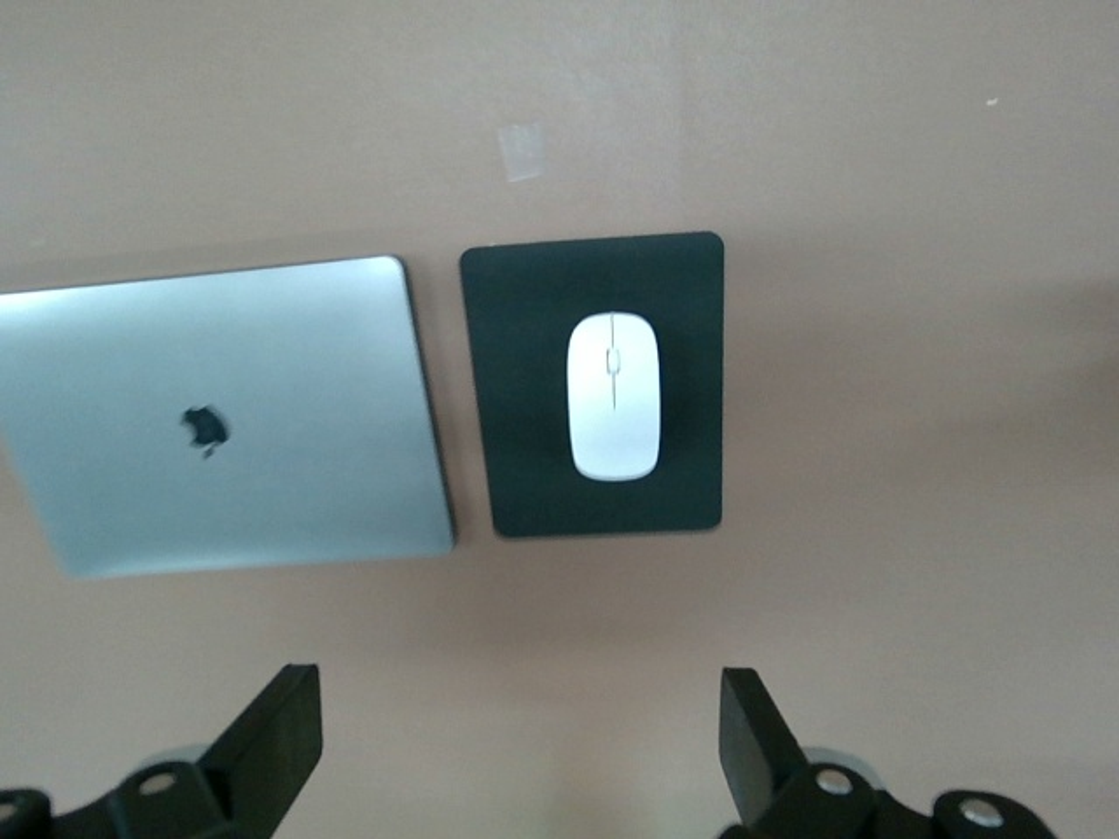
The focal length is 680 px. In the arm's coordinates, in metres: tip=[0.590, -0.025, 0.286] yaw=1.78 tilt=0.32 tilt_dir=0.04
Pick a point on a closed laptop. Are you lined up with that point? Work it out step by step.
Closed laptop: at (228, 420)
Spot straight below the gripper: (573, 347)
Offset right in the image ≈ -0.234 m
Offset up in the image ≈ -0.049 m
Image right, in the arm's axes = (cos(yaw), sin(yaw)) = (cos(1.78), sin(1.78)) = (-0.208, 0.978)
Image up, in the arm's axes = (-sin(yaw), cos(yaw)) = (-0.978, -0.208)
Move = offset right × image right + offset up × image up = -0.234 × (-0.208, 0.978) + (-0.049) × (-0.978, -0.208) = (0.097, -0.219) m
New position = tip + move = (0.590, -0.025) + (0.097, -0.219) = (0.687, -0.244) m
Distance to move = √(0.097² + (-0.219)²) = 0.240 m
Lined up (within 0.02 m)? 0.240 ≥ 0.02, so no
